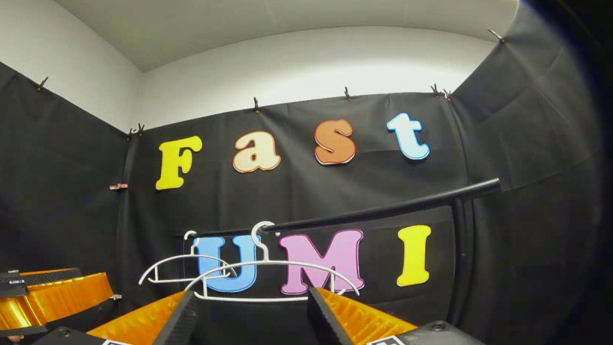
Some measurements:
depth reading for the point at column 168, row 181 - 108 centimeters.
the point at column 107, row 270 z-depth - 77 centimeters.
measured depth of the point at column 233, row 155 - 115 centimeters.
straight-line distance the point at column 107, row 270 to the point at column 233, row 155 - 96 centimeters.
